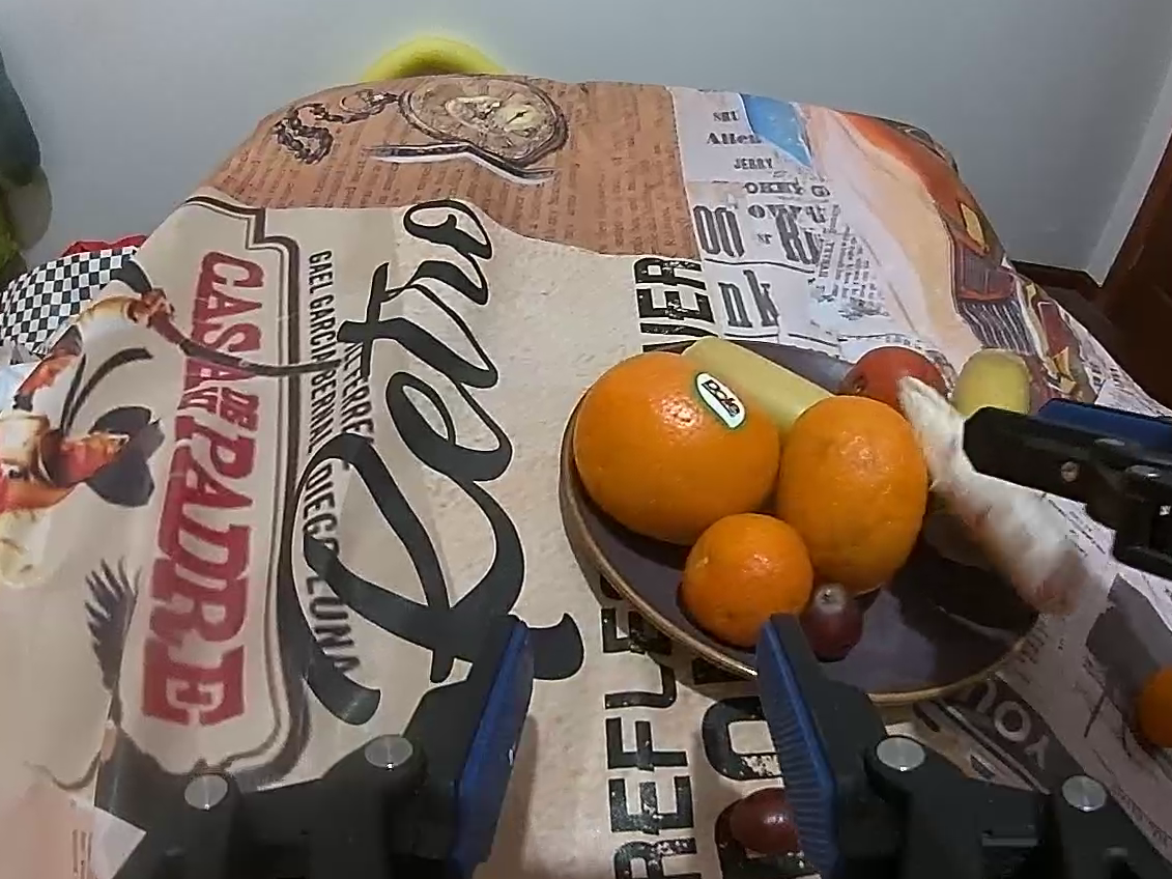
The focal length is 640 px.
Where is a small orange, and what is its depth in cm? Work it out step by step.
Location: (747, 570)
Edge pixels: (690, 615), (799, 537)
Apparent size = √((799 - 690)² + (615 - 537)²) = 134 px
Real size ≈ 3.6 cm
Depth = focal length × real size / apparent size = 640 × 3.6 / 134 = 17.2 cm
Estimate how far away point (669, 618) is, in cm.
17.5
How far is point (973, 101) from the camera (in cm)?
125.1
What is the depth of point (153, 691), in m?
0.134
